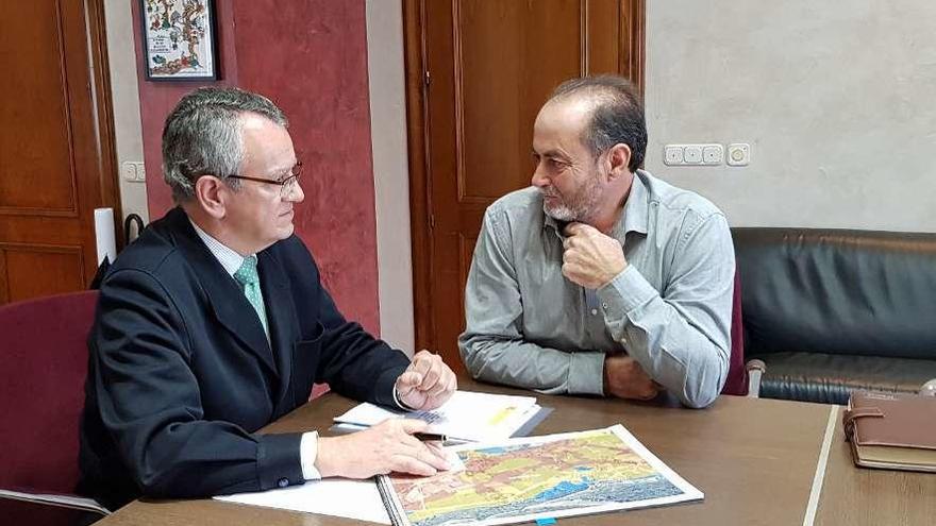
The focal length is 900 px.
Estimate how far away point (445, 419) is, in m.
1.573
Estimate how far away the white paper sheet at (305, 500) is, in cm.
124.9
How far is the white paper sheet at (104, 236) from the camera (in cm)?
379.9
